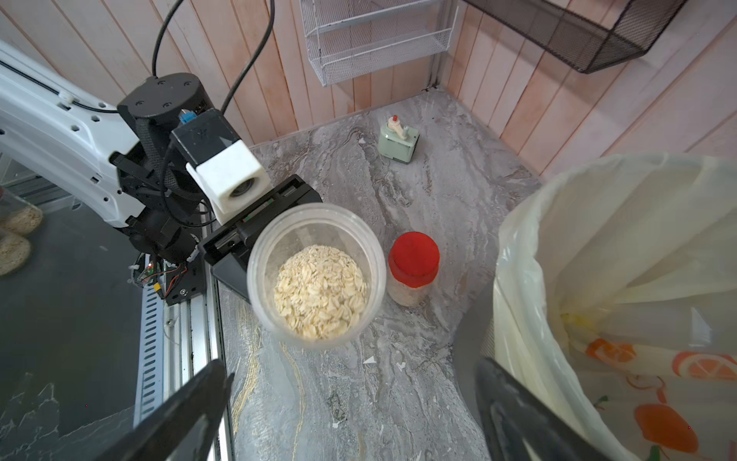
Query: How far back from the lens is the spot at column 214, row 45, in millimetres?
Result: ~562 millimetres
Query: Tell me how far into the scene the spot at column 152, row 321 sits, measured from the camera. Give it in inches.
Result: ~18.2 inches
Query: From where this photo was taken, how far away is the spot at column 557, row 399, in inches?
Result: ~5.9 inches
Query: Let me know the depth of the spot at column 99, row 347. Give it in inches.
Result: ~17.5 inches
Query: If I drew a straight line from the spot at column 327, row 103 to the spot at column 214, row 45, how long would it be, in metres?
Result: ~0.297 metres
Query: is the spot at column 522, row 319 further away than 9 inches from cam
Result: No
